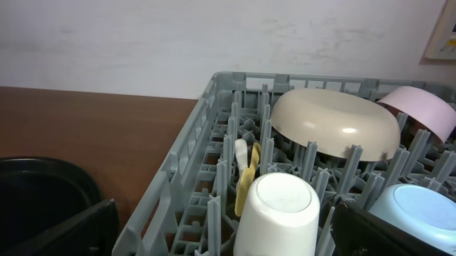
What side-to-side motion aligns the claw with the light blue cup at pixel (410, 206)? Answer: 144 millimetres to the right
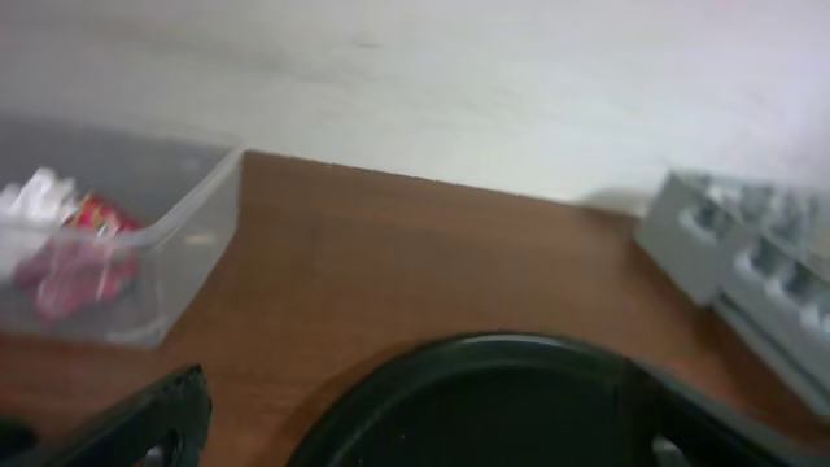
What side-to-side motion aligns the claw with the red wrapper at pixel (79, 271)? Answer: 191 millimetres to the left
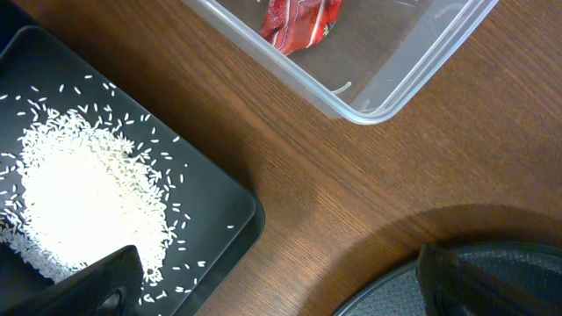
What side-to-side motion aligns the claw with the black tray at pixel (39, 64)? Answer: 202 millimetres to the left
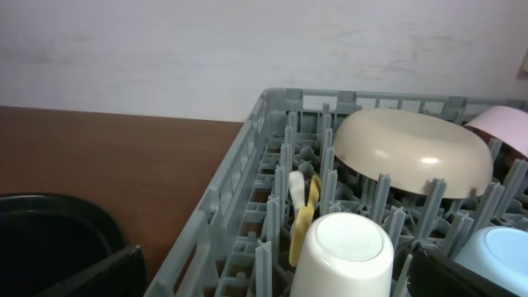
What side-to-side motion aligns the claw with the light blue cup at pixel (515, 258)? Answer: 148 millimetres to the right
